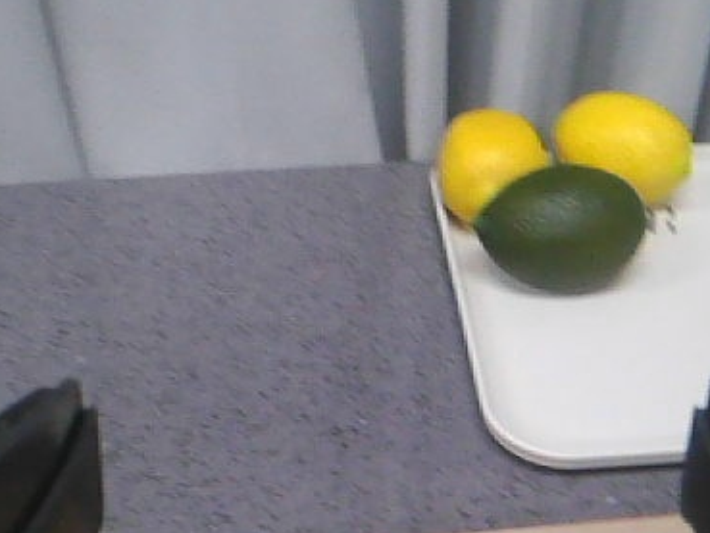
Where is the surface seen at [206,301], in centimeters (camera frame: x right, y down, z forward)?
(-7.8, 1.8, 50.0)

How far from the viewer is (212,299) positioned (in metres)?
0.500

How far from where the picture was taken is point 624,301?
1.597 ft

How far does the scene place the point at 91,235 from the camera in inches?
21.74

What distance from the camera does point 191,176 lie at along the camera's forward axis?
60.8 cm

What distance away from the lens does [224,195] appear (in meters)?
0.588

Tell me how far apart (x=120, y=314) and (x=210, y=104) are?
6.35 inches

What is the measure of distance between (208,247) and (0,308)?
11.3cm

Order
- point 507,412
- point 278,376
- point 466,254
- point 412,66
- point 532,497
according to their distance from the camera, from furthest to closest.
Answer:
point 412,66 → point 466,254 → point 278,376 → point 507,412 → point 532,497

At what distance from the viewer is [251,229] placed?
0.555m

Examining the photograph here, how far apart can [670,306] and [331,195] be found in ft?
0.707

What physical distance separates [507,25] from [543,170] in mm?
146

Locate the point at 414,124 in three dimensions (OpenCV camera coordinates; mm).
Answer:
(39, -93, 609)

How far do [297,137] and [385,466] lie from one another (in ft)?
0.881

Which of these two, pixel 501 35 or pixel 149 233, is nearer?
pixel 149 233

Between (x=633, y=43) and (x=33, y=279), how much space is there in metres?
0.403

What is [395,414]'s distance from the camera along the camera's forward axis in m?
0.427

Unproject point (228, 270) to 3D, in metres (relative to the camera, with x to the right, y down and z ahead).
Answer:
(-0.070, 0.002, 0.523)

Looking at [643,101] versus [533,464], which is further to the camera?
[643,101]

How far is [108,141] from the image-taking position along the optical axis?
597 mm

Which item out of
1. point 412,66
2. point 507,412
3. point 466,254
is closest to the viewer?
point 507,412

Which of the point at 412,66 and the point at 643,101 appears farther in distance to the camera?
the point at 412,66

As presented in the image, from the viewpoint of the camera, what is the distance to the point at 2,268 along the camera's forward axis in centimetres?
52.5
